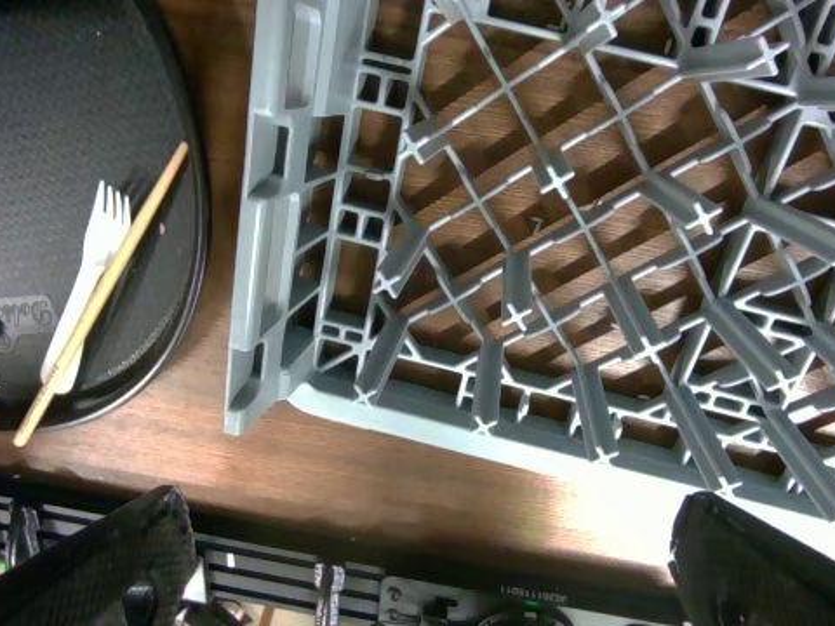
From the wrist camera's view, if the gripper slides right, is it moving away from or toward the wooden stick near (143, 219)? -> away from
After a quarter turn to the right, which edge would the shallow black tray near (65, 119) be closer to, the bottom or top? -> top
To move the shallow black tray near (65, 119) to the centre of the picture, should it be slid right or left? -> right
